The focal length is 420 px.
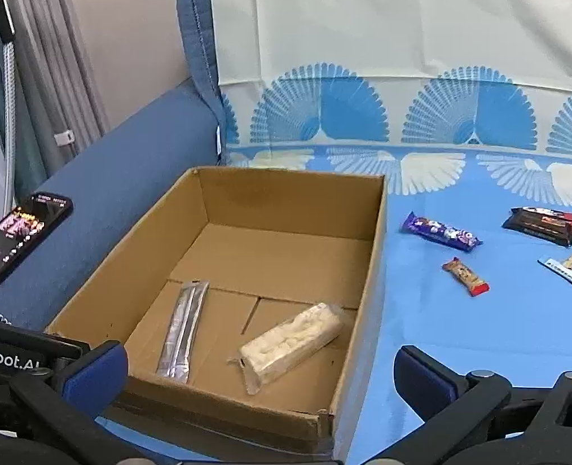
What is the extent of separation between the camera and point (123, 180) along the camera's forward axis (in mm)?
569

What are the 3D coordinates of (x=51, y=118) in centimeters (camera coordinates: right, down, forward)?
(-56.0, -28.0, 87.8)

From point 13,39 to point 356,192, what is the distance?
0.764 meters

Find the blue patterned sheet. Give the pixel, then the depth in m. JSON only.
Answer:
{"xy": [519, 350], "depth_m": 0.421}

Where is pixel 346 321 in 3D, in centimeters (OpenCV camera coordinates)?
(6.6, 9.6, 44.9)

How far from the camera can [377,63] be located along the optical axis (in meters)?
0.727

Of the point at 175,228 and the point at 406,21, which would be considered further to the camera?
the point at 406,21

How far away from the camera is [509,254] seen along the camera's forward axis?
1.807ft

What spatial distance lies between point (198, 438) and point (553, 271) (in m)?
0.502

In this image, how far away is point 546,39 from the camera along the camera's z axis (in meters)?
0.617

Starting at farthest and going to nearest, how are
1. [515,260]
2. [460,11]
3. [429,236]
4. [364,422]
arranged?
[460,11] → [429,236] → [515,260] → [364,422]

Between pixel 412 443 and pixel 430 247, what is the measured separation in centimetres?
55.9

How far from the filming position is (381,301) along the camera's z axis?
18.44 inches

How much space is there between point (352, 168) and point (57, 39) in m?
0.833

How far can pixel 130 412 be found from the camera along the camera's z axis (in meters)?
0.366

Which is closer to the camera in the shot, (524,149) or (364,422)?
(364,422)

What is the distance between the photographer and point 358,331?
328mm

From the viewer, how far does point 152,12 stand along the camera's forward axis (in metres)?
0.937
